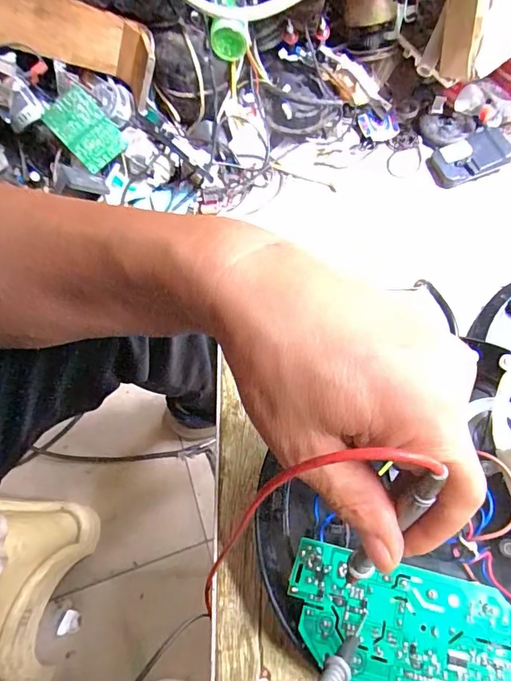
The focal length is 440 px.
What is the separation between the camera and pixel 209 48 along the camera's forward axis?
2.949 ft

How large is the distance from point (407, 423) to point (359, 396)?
0.058 ft

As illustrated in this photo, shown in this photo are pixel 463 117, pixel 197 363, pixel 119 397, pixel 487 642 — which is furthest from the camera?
pixel 463 117

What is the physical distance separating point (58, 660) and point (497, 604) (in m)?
0.71

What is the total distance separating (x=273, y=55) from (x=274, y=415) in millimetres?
1044

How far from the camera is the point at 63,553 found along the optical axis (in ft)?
2.24

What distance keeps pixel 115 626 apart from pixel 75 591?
85 mm

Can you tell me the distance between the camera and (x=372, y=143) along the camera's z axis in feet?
3.30

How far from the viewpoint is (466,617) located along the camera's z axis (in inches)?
8.84

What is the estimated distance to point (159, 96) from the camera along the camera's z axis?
3.225ft

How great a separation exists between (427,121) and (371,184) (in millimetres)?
201

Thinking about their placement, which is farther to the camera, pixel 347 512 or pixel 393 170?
pixel 393 170

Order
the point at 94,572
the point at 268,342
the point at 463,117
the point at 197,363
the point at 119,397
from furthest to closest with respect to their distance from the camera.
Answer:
the point at 463,117 → the point at 119,397 → the point at 94,572 → the point at 197,363 → the point at 268,342

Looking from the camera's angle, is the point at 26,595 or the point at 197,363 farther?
the point at 26,595

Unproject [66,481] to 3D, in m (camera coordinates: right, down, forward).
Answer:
(-0.308, 0.246, 0.797)

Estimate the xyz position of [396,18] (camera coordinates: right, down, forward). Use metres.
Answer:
(0.297, -0.648, 0.881)

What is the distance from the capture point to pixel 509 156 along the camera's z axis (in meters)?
0.90

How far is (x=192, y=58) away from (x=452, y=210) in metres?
0.64

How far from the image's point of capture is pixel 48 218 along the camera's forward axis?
0.714 feet

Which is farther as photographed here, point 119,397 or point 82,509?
point 119,397

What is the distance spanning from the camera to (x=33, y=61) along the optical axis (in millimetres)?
886

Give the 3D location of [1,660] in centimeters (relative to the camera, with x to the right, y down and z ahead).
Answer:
(-31.2, 41.2, 59.6)

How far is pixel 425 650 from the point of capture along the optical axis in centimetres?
22.0
